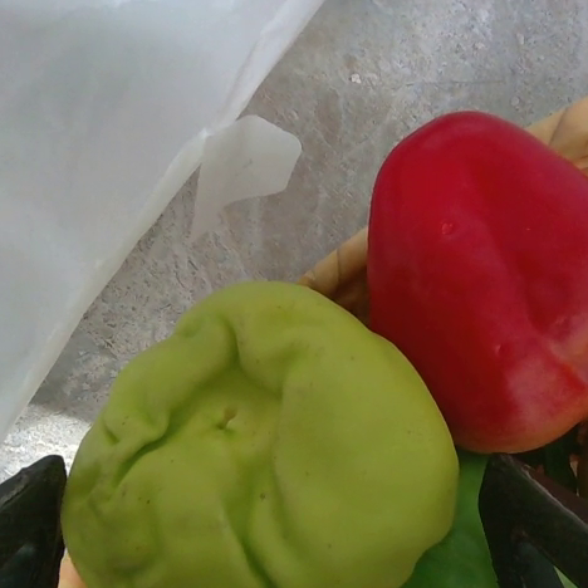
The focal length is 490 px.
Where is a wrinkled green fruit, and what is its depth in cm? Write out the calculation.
Location: (261, 465)
Edges: (82, 442), (452, 442)
Size in the image = 452 − 82 = 370 px
True size ≈ 6.2 cm
Depth = focal length × true size / size in the image = 490 × 6.2 / 370 = 8.2 cm
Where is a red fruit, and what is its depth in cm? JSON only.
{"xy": [501, 275], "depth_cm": 9.0}
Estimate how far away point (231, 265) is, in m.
0.16
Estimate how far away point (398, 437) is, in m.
0.07
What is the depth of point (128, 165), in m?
0.17
